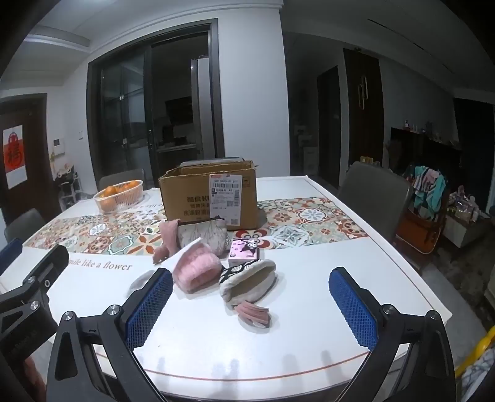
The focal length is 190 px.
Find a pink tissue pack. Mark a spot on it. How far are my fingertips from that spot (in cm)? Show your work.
Where the fingertips would meet: at (251, 265), depth ~ 12.9 cm
Pink tissue pack: at (243, 250), depth ~ 35.5 cm
Forward = object depth - fingertip depth = 35.5 - 12.9 = 22.6 cm
Right of the fingertips ~ -1.4 cm
Down from the fingertips ~ 3.4 cm
Straight-line distance = sqrt(forward**2 + right**2 + down**2) = sqrt(22.6**2 + (-1.4)**2 + 3.4**2) = 22.9 cm
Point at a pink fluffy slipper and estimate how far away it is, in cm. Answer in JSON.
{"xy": [198, 265], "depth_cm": 28.9}
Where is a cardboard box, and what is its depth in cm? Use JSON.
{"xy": [184, 187], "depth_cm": 42.3}
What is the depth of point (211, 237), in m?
0.38
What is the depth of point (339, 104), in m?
2.41
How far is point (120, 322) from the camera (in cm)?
5.6
